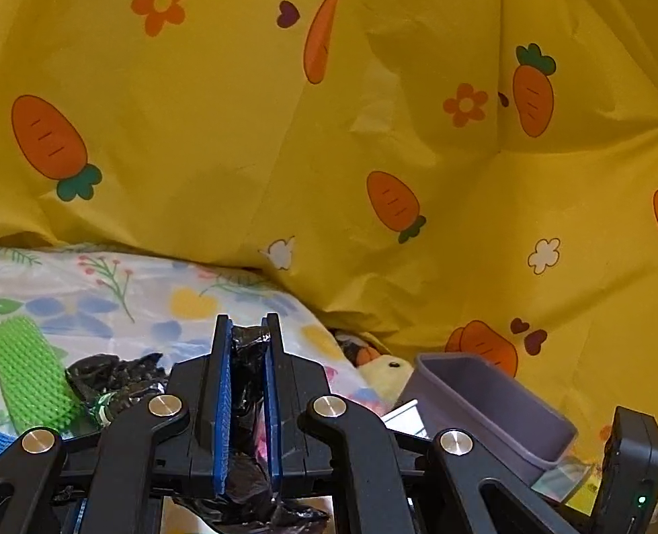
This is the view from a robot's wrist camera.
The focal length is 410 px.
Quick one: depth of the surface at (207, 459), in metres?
0.069
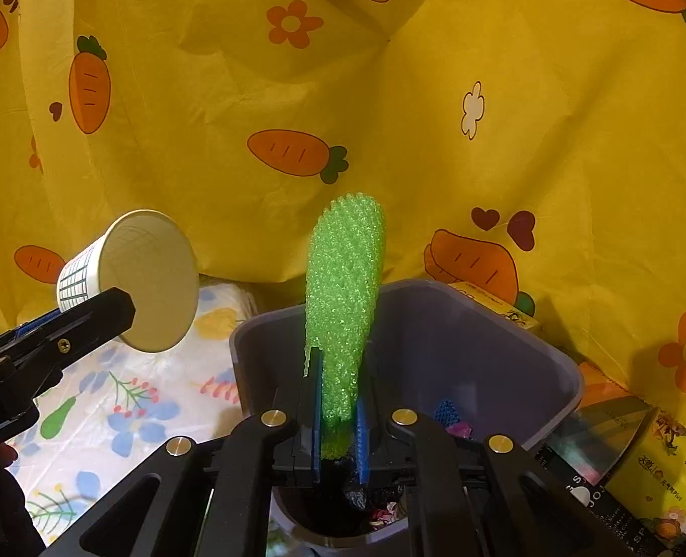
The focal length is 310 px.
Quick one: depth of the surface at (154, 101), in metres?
0.372
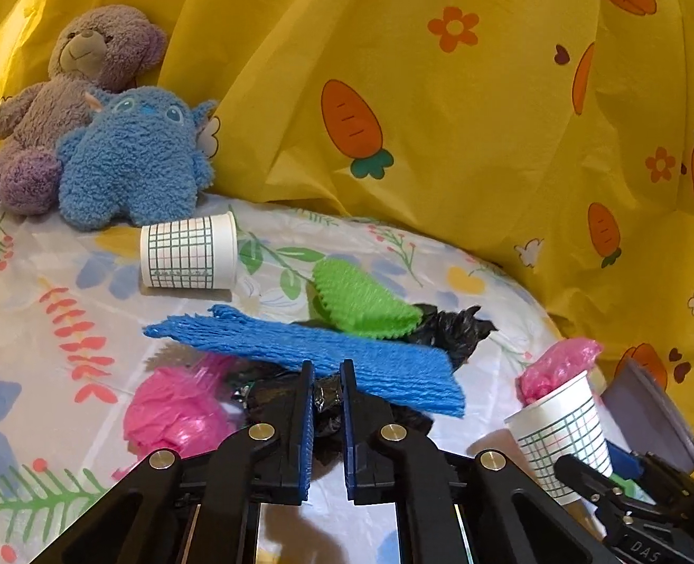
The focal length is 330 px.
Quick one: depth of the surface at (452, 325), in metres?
0.232
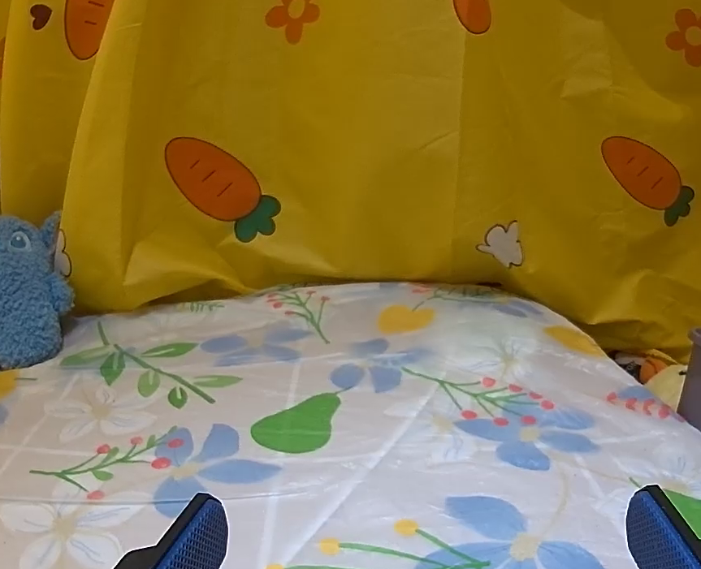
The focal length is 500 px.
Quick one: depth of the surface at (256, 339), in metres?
0.492
